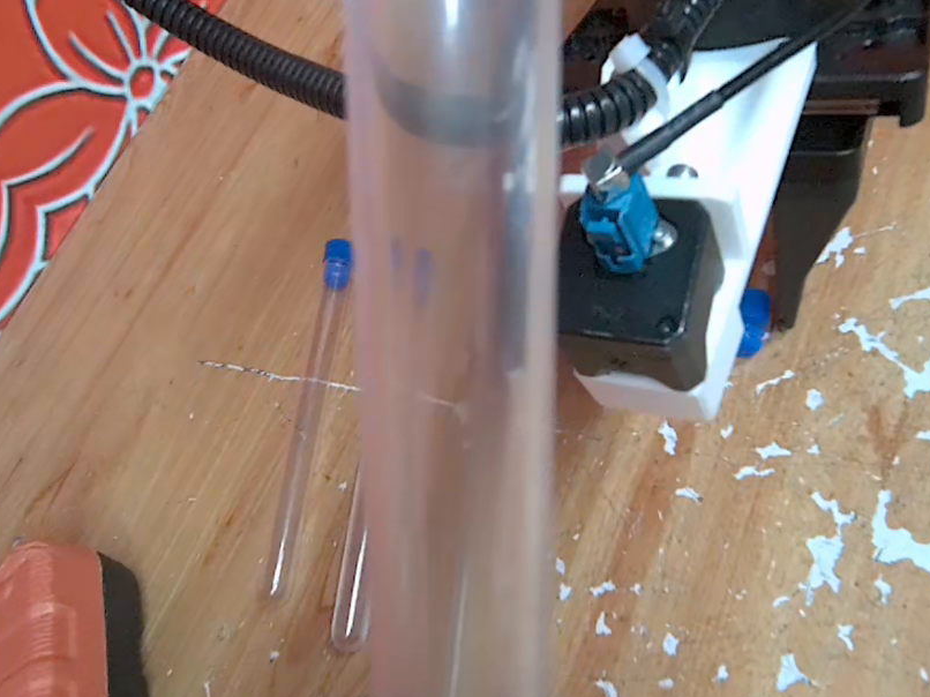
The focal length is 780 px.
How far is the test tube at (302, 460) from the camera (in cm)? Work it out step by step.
Actual size: about 15.7 cm
Edge pixels: (279, 596), (340, 239)
Apparent size = sqrt((340 - 279)^2 + (596 - 239)^2) = 362 px
Distance from the camera = focal length * actual size / apparent size = 780 * 15.7 / 362 = 33.8 cm
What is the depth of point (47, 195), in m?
0.547
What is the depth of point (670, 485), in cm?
26.6
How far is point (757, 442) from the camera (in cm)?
26.0
